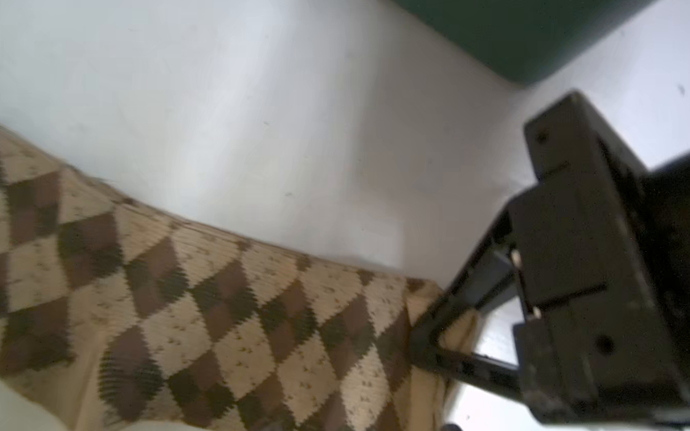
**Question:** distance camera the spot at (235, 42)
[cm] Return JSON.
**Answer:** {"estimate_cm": 17.8}

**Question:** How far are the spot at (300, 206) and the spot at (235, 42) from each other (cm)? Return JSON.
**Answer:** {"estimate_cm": 8.1}

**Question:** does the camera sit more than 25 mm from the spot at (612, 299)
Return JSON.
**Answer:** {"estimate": true}

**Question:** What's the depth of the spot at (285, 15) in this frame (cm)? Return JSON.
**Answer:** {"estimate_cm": 18.1}

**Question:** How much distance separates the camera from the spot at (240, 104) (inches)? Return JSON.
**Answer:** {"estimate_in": 6.8}

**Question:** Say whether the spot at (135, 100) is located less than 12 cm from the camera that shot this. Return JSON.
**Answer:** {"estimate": false}

